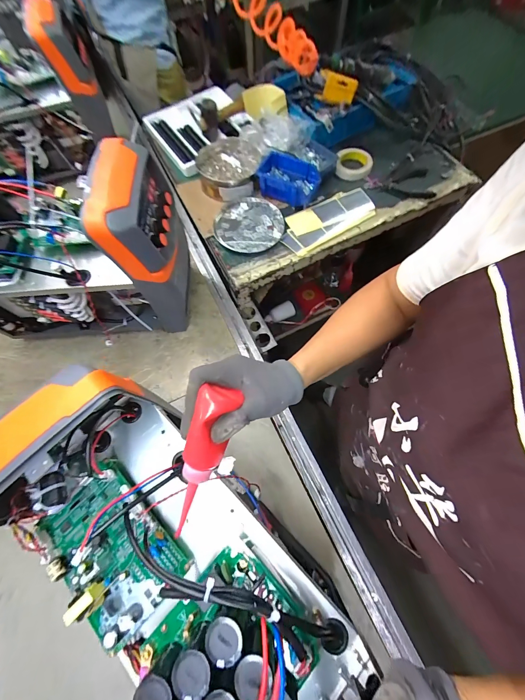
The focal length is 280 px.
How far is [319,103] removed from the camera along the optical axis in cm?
87.0

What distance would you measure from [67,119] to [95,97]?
0.542 ft

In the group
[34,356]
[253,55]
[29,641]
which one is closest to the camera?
[29,641]

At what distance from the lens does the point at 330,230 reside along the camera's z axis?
0.790 m

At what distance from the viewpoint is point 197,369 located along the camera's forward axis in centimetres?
28.9

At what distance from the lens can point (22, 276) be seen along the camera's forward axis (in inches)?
19.68

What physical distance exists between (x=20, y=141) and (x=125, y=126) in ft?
1.396

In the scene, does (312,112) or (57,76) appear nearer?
(57,76)

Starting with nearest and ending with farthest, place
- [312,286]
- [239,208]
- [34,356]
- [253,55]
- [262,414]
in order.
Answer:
[262,414] < [34,356] < [239,208] < [312,286] < [253,55]

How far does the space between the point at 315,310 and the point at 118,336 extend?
72.4cm

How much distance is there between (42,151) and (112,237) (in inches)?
29.82

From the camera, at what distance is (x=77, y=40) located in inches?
31.38

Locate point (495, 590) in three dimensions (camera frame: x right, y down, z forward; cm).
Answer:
(15.0, 15.5, 18.1)

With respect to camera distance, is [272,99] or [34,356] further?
[272,99]

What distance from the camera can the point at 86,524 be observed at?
0.337 m

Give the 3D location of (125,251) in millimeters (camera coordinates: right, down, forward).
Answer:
(-209, -150, 429)

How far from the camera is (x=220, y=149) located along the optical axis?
0.900 m

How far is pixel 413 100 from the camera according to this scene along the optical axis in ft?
3.122

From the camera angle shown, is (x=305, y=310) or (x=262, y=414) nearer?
(x=262, y=414)

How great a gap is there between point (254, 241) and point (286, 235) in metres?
0.092

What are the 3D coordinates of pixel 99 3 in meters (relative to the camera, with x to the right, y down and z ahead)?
(-0.503, -1.069, 0.867)

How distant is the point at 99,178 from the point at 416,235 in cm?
106.6

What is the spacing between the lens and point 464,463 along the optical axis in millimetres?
184
